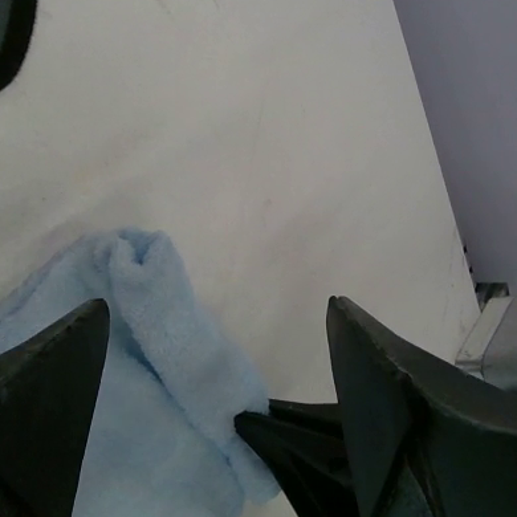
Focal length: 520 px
The blue towel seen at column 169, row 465 lies at roughly 24.4 centimeters from the camera.
Horizontally, the blue towel is offset from the gripper to the left.
